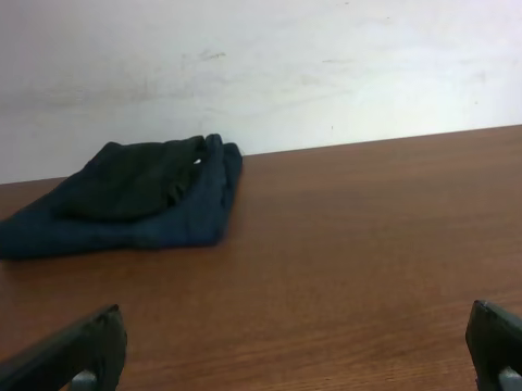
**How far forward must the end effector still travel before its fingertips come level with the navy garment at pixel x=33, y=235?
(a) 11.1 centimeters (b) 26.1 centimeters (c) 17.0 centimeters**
b

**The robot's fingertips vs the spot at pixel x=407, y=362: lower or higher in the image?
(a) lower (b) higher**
b

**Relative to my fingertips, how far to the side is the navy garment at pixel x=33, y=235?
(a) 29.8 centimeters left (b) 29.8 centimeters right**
a

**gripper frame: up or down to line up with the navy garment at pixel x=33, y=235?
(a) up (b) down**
b

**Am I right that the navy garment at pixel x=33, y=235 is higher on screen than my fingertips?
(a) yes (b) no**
a

